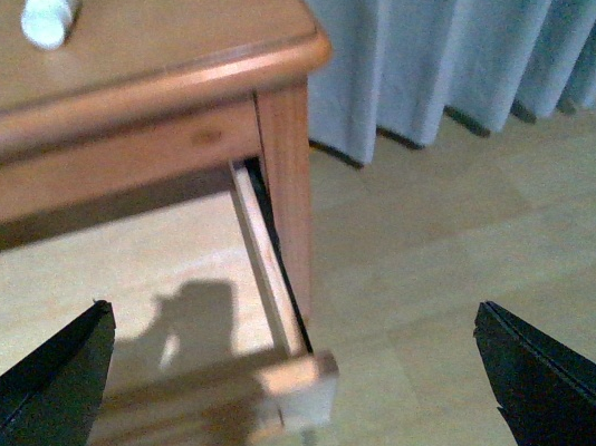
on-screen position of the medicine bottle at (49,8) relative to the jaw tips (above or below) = above
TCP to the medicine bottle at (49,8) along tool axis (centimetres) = 25.1
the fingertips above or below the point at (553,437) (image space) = above
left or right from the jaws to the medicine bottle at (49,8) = left
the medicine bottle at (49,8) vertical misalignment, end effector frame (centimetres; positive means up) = 4.4
